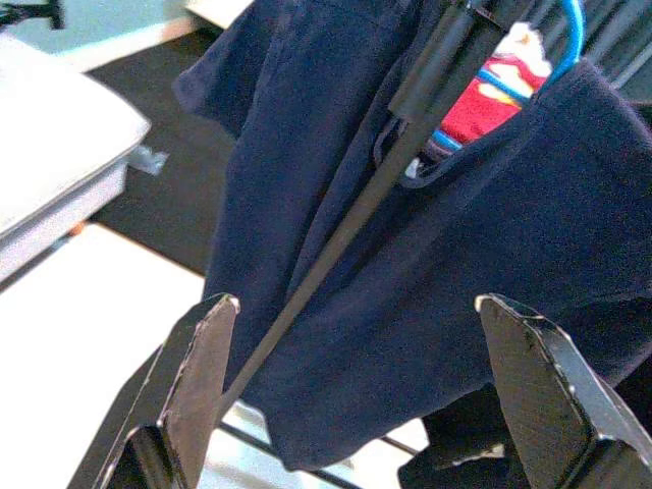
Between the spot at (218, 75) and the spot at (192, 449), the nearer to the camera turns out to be the spot at (192, 449).
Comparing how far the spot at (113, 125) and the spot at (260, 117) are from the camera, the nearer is the spot at (260, 117).
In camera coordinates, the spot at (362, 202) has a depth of 310 millimetres.
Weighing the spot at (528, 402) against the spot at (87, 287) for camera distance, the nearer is the spot at (528, 402).
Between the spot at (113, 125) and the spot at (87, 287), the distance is 345 millimetres.
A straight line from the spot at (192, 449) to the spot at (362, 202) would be 248 millimetres long.
